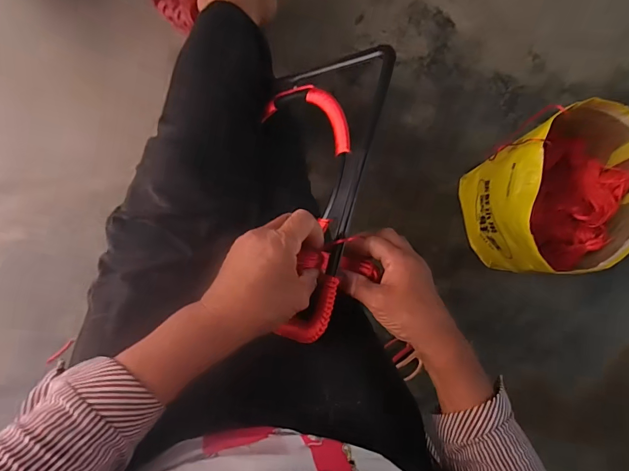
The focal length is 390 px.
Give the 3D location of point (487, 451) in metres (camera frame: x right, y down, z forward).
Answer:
(0.155, 0.193, 0.311)

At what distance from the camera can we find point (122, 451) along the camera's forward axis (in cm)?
28.5

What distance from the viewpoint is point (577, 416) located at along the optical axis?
33.10 inches

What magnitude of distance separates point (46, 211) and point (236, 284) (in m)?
0.594

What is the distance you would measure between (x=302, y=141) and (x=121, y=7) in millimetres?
446

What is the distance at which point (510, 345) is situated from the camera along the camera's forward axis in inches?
27.99

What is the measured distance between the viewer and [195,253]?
0.409 m

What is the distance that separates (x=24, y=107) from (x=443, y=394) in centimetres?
83.4

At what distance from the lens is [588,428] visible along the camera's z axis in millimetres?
814

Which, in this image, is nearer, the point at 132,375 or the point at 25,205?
the point at 132,375

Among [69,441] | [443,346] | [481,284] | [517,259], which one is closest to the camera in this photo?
[69,441]

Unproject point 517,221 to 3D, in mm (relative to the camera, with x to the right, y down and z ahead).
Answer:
(300, -21, 538)

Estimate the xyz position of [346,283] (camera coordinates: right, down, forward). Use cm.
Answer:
(3.4, 4.9, 38.1)

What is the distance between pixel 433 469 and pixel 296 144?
48.4cm

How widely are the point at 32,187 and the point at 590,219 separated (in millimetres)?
947

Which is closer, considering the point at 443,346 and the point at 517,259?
the point at 443,346

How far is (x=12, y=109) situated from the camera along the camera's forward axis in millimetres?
778

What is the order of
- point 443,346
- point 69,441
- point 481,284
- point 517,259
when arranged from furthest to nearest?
point 481,284
point 517,259
point 443,346
point 69,441

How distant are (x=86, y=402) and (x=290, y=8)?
2.442 ft

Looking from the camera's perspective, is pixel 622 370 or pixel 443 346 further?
pixel 622 370

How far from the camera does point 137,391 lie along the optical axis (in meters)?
0.288

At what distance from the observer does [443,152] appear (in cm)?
77.6

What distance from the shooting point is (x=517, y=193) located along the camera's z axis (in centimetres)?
54.5
